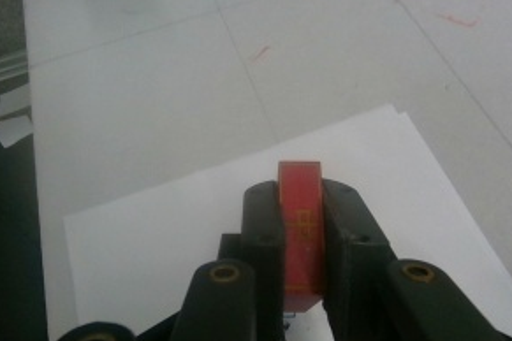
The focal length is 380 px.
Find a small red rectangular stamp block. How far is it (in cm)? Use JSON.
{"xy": [301, 195], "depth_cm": 9.7}
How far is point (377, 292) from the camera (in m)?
0.07
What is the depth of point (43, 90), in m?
0.19
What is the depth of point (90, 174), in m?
0.17
